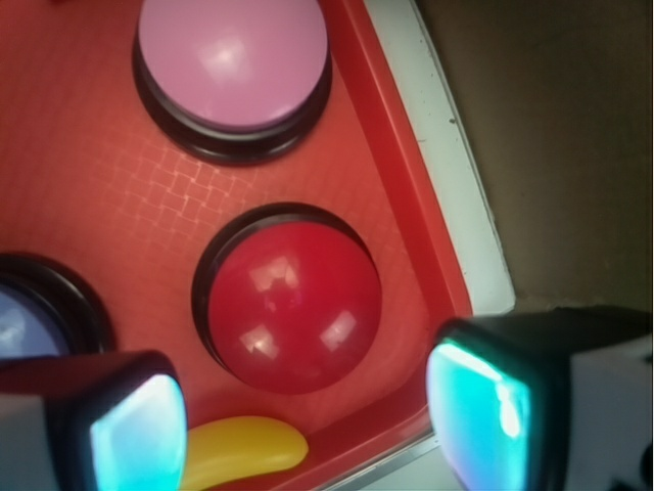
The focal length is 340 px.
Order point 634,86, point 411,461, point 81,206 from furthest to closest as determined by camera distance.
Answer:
1. point 411,461
2. point 81,206
3. point 634,86

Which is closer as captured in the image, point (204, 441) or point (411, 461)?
point (204, 441)

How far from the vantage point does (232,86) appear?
0.403 ft

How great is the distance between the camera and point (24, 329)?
11.3 centimetres

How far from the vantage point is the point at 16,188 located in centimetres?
13.9

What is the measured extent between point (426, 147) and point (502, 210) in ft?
0.185

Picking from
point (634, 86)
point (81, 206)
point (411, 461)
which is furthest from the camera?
point (411, 461)

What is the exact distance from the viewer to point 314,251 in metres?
0.130

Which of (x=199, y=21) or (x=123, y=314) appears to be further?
(x=123, y=314)

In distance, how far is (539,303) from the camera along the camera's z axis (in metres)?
0.191

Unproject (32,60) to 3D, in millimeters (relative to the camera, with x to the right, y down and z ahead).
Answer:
(-125, -85, 136)

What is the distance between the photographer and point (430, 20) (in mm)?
175

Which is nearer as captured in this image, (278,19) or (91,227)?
(278,19)

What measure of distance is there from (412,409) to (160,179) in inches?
6.66

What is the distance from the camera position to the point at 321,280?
0.426 ft

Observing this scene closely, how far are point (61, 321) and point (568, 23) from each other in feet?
0.745

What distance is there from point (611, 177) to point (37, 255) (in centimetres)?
24.9

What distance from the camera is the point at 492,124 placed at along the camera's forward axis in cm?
17.1

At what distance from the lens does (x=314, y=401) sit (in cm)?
17.4

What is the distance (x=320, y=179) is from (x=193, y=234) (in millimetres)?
66

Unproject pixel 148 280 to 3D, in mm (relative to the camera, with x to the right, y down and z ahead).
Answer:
(-74, 14, 153)

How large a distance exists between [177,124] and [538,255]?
7.55 inches

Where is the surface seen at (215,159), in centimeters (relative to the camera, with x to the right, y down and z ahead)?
(-4.2, -4.0, 14.7)
